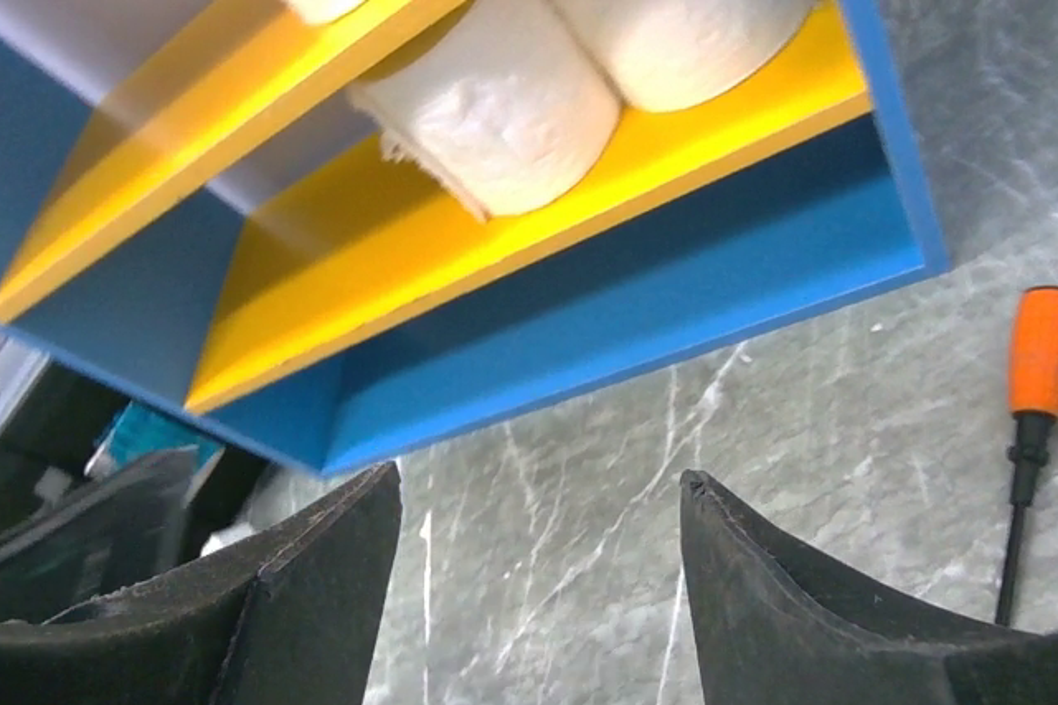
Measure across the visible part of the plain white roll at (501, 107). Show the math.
Physical size ≈ 10.0 cm
Edge pixels: (419, 165), (582, 51)
Size in pixels = √((582 - 419)² + (165 - 51)²) = 199 px
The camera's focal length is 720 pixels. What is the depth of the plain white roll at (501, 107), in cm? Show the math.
Distance = focal length · physical size / size in pixels = 720 · 10.0 / 199 = 36.2 cm
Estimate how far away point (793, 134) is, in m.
0.32
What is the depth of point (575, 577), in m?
0.44
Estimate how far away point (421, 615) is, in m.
0.50
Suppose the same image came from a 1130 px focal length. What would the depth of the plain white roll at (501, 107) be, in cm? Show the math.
Distance = focal length · physical size / size in pixels = 1130 · 10.0 / 199 = 56.8 cm
